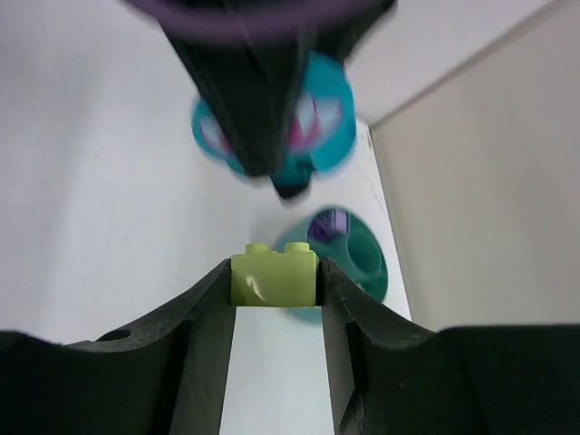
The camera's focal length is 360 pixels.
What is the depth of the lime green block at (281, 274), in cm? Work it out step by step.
Actual size ≈ 3.0 cm
Endpoints: (232, 274), (315, 274)
Size in the image = 315 - 232 = 83 px
Distance = focal length · actual size / size in the image = 360 · 3.0 / 83 = 13.0 cm
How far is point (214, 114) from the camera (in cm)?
12.2
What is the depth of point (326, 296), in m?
0.116
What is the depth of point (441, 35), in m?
0.638
